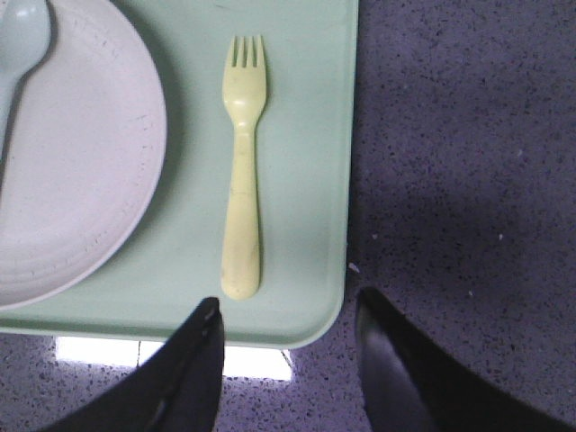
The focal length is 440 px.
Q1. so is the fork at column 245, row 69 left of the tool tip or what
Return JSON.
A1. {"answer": true}

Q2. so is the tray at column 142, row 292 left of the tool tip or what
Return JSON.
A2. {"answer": true}

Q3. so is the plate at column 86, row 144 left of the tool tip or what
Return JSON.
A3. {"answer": true}

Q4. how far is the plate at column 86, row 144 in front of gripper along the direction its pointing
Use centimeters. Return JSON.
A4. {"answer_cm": 15.9}

